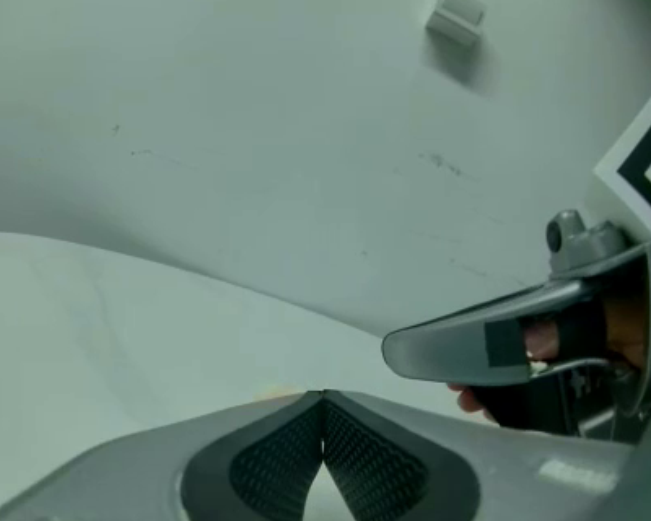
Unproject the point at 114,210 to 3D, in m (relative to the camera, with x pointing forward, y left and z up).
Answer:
(0.384, 0.402, 0.099)

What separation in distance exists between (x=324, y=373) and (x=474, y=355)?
0.23m

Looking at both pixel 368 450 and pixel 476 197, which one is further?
pixel 476 197

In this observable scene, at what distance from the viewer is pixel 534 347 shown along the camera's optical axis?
0.248 feet

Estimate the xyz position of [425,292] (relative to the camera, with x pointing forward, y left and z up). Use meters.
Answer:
(0.424, -0.182, -0.057)

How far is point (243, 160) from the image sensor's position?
0.37 m

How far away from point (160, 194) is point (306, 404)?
17.35 inches

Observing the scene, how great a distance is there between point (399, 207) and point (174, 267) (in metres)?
0.41

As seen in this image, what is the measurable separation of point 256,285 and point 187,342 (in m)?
0.18

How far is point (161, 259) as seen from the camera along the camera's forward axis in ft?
1.33

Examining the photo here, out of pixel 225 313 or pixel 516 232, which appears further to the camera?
pixel 516 232

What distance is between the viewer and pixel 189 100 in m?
0.34

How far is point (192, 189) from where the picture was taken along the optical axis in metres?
0.38

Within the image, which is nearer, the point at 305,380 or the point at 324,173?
the point at 305,380

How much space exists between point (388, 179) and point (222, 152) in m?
0.27

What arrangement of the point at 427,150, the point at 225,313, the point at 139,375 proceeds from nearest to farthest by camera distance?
the point at 139,375, the point at 225,313, the point at 427,150

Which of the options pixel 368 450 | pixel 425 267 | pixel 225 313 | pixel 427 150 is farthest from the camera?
pixel 425 267

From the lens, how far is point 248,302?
0.38 metres

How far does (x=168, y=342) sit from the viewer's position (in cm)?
23.7

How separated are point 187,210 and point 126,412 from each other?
33.0cm

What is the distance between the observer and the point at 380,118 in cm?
35.8

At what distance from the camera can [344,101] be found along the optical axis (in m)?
0.35

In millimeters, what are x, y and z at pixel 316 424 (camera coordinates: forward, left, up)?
(95, 4, -72)
